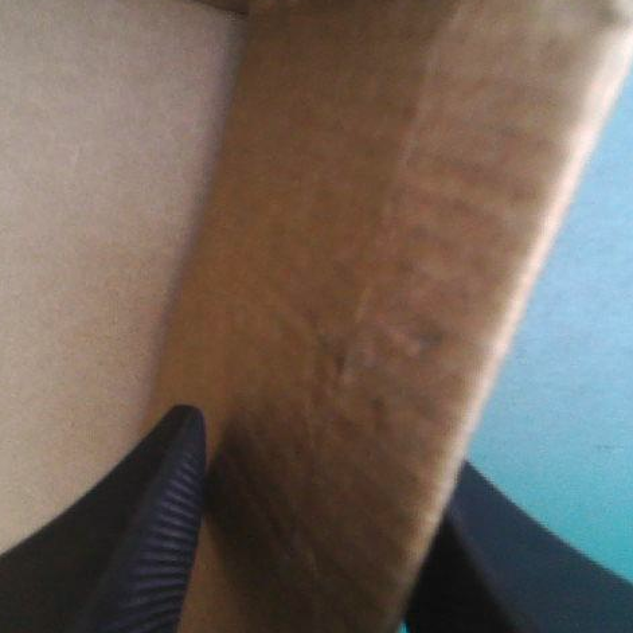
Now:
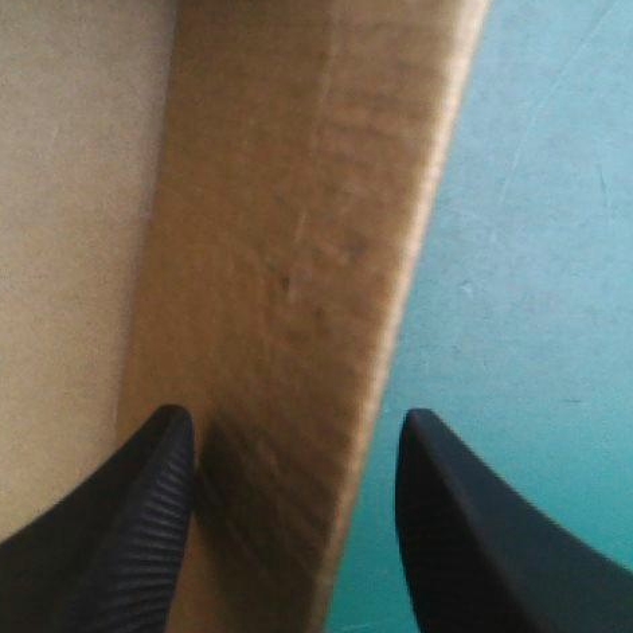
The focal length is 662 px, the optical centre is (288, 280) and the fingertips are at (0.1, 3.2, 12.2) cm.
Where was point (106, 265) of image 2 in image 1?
[122, 302]
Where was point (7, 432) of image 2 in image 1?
[8, 472]
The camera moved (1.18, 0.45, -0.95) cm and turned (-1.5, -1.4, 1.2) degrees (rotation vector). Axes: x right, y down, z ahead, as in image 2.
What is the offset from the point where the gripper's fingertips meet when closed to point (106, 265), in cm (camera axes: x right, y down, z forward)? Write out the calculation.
In image 1: (122, 302)
Lens distortion: small
With the camera's turn undone = (122, 302) rotated by (1.5, 1.4, -1.2) degrees = (139, 288)
Parallax in x = 139 − 106 = 33 px
Pixels from centre = 139 − 288 = -149 px
Depth = (focal length × move right − pixels from centre × move ahead) ÷ parallax = (662 × 1.18 − (-149) × (-0.95)) ÷ 33 = (781.16 − 141.55) ÷ 33 = 639.61 ÷ 33 = 19.4 cm
Right of the camera = (x − centre x) × depth ÷ focal length = (106 − 288) × 19.4 ÷ 662 = -5.3 cm
Down from the camera = (y − centre y) × depth ÷ focal length = (265 − 280) × 19.4 ÷ 662 = -0.4 cm
Offset = (right, down, depth) − fingertips = (-5.3, -0.4, 19.4) − (0.1, 3.2, 12.2) = (-5.4, -3.6, 7.2) cm
Would closing now pinch that exact spot? no
